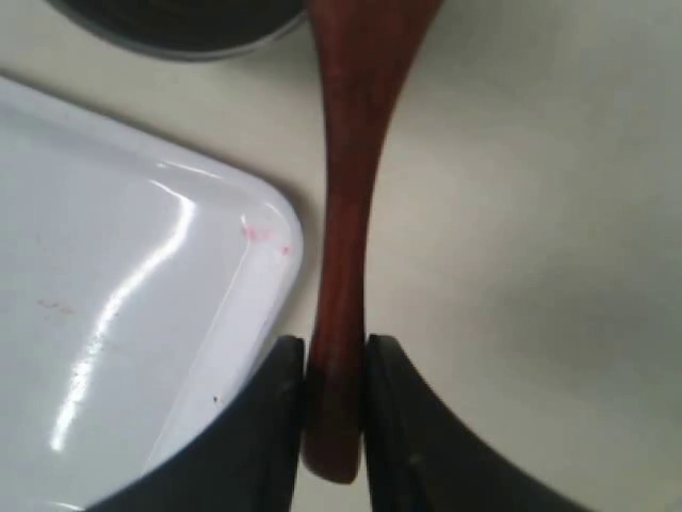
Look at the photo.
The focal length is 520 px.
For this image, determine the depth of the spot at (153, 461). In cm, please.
23.1 cm
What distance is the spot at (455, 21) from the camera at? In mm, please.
185 mm
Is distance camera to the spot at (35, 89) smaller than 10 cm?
No
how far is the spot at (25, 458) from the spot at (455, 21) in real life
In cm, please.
24.0 cm
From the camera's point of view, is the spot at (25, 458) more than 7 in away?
Yes
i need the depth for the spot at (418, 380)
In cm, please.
9.6 cm
